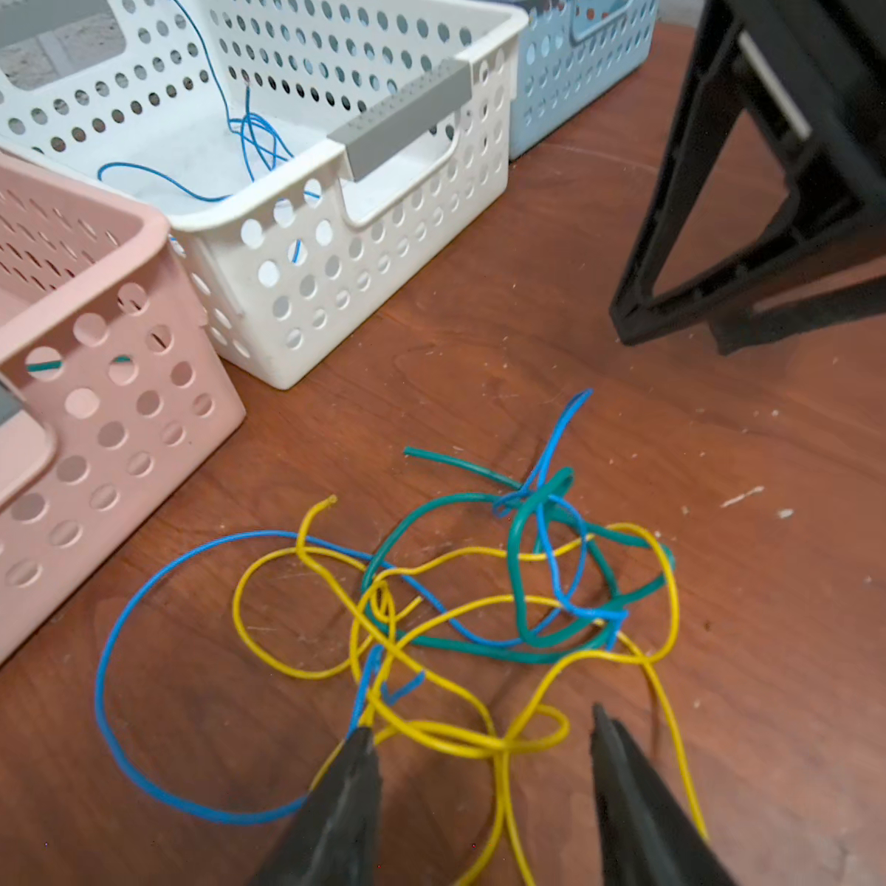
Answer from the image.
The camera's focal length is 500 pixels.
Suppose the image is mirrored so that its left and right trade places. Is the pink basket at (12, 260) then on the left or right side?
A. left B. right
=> B.
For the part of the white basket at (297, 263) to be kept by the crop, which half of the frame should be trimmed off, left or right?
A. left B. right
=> B.
